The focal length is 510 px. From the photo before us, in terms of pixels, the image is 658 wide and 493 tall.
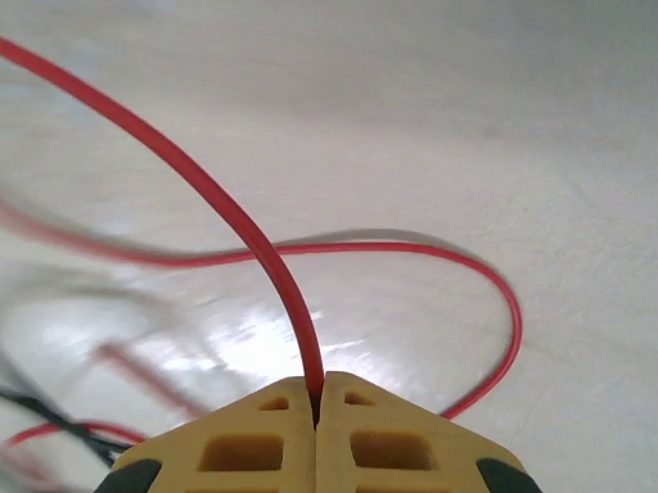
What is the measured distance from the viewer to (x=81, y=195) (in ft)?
0.577

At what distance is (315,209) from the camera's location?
0.177 meters

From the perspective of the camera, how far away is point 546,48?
0.536 ft

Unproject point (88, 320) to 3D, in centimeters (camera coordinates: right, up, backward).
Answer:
(-9.0, -2.8, -18.8)

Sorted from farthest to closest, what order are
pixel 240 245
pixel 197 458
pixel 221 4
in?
1. pixel 240 245
2. pixel 221 4
3. pixel 197 458

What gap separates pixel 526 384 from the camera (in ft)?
0.640

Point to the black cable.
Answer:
(7,394)

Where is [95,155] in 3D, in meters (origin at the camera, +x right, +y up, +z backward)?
(-0.081, 0.032, -0.172)

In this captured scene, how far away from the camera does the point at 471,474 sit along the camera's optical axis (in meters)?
0.063

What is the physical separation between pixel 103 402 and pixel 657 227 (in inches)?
8.45

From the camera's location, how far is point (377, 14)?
0.161 metres

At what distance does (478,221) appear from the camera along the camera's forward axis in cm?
17.9

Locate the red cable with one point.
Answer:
(216, 203)

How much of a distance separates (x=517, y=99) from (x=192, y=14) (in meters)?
0.111

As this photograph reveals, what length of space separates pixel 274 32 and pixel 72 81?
0.232ft

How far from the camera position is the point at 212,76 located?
165mm

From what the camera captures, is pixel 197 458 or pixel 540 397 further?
pixel 540 397

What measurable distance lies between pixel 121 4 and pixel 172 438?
0.146 meters
